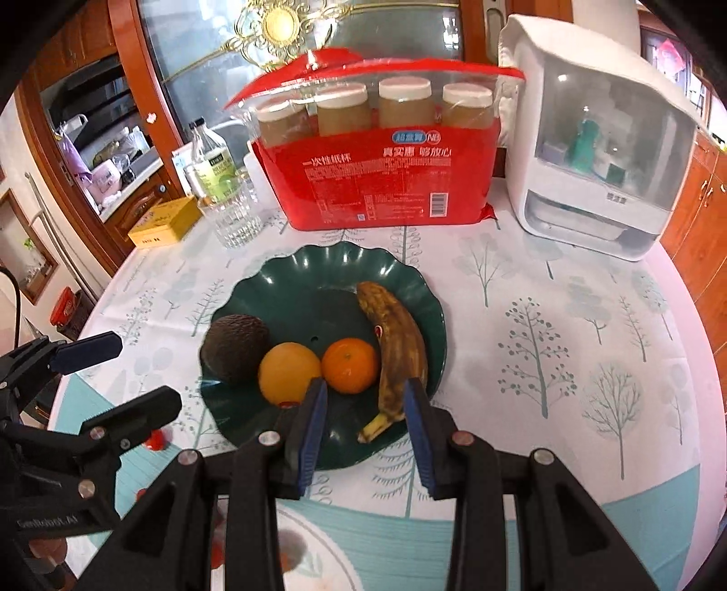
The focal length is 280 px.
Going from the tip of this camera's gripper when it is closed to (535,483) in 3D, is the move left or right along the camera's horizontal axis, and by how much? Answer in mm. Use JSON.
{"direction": "right", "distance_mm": 47}

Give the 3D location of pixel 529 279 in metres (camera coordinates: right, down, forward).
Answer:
(0.191, -0.039, 0.280)

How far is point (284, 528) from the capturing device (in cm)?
17.0

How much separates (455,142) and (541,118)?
0.346 feet

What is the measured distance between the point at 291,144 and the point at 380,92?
0.359 feet

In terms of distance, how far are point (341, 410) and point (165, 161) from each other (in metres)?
0.69

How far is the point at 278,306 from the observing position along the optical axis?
0.30 m

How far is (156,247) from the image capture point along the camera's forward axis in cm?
45.8

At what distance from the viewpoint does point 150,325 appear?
32.4 centimetres

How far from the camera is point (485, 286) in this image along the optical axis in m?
0.28

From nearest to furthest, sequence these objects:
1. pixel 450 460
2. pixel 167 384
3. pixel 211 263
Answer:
pixel 450 460 → pixel 167 384 → pixel 211 263

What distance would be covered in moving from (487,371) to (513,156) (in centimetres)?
28.7

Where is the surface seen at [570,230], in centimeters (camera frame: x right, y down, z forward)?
(28.6, -11.5, 29.5)

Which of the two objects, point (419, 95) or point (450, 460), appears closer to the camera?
point (450, 460)

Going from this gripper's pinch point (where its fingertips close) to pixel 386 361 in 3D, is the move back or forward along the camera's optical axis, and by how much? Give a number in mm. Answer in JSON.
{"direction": "forward", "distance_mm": 76}

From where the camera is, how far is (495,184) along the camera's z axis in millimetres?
401

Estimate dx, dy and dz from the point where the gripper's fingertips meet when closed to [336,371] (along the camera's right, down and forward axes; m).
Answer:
(-0.023, 0.009, 0.083)

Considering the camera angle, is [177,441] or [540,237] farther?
[540,237]

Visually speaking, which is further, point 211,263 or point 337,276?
point 211,263

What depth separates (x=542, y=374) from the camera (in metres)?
0.22

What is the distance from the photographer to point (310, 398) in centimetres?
10.3

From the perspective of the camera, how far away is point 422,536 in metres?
0.16

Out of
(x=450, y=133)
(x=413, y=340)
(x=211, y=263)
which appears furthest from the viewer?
(x=211, y=263)

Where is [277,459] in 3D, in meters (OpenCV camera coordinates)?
(-0.026, 0.044, 0.072)

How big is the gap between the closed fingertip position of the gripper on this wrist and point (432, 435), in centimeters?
5.3

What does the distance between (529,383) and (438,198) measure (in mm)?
233

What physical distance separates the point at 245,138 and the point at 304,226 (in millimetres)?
249
